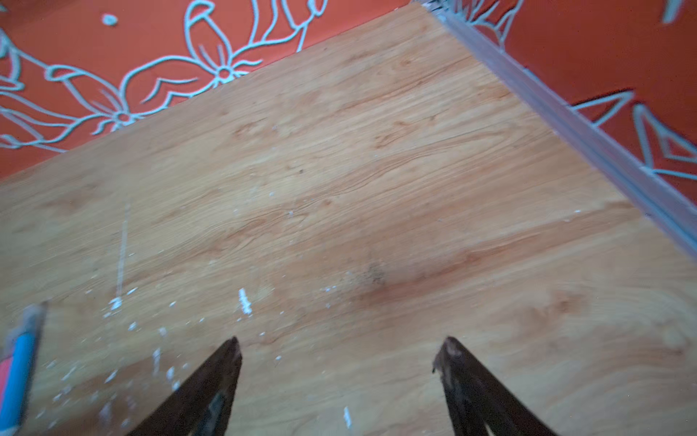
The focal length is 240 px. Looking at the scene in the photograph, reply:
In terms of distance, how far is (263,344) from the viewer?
0.23m

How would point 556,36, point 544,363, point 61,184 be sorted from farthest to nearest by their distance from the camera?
point 61,184 → point 556,36 → point 544,363

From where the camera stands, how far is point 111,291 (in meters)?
0.31

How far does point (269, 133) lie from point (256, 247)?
0.18m

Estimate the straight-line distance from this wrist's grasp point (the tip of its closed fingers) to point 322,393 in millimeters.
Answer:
143

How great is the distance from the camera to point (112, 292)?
0.30m

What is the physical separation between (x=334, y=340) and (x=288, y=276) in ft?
0.25

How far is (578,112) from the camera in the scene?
0.32 meters

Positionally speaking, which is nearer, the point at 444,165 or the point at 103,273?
the point at 444,165

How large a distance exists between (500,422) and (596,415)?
0.18 m

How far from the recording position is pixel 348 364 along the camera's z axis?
0.21 meters

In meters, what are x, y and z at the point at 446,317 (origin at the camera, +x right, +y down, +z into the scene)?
(0.090, 0.085, 0.208)

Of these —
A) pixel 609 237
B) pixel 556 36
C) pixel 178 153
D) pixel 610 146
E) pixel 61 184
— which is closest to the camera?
pixel 609 237

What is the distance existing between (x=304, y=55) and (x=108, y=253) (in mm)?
432

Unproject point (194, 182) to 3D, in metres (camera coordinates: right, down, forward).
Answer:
(-0.219, -0.040, 0.365)

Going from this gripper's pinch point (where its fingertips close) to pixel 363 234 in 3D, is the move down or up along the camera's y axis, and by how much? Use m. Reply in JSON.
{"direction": "up", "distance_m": 0.026}

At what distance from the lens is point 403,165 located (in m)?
0.29

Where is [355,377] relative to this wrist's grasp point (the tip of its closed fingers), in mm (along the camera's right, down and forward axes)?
(13, 79, 109)

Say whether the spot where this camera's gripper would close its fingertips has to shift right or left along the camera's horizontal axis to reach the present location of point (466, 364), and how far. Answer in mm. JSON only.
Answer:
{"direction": "right", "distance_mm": 41}

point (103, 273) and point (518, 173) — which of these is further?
point (103, 273)

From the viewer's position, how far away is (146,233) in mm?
339

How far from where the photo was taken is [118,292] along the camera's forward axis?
0.993 ft

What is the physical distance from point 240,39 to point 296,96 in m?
0.18

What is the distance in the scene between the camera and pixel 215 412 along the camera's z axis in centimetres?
7.9

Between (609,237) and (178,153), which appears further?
(178,153)

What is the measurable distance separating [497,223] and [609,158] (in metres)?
0.20

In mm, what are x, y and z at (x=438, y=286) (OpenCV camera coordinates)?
(89, 64, 221)
